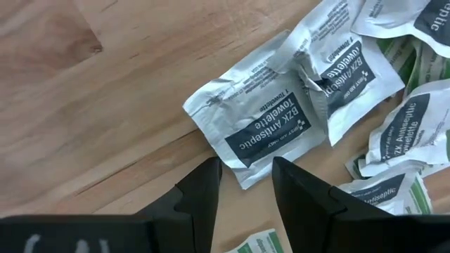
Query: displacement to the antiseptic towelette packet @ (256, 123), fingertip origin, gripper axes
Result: Move 0.1 inches to the right, 1.0 inches up and 0.3 inches back.
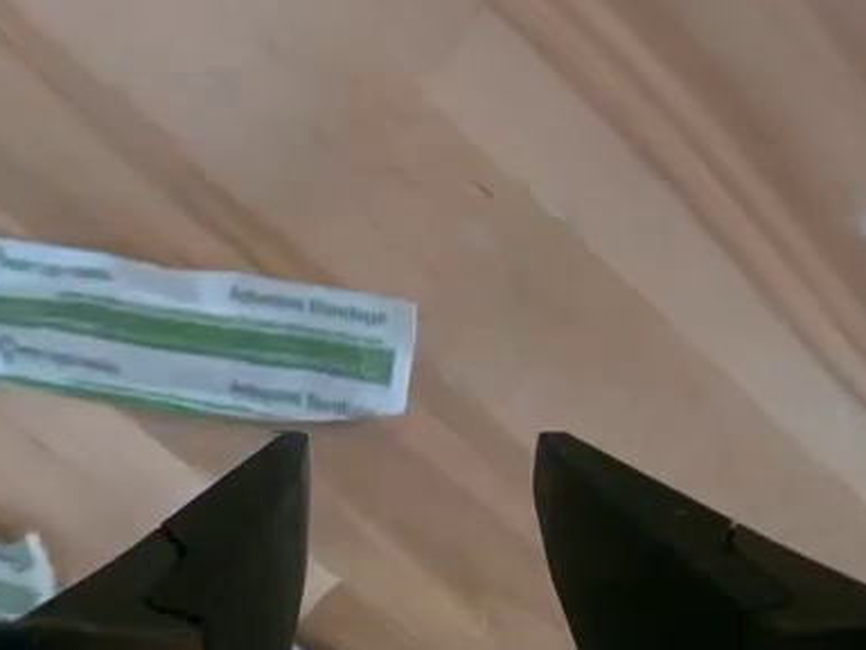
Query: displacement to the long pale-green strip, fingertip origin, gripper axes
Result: Move 1.7 inches to the left, 0.0 inches up and 1.5 inches forward.
